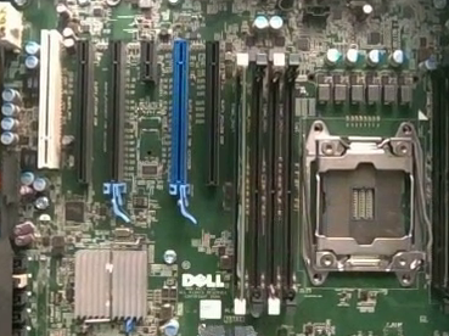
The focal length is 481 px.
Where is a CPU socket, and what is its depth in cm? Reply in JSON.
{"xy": [363, 206], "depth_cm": 30.7}
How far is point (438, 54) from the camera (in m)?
0.311
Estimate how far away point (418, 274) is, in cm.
30.7
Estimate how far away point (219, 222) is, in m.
0.311
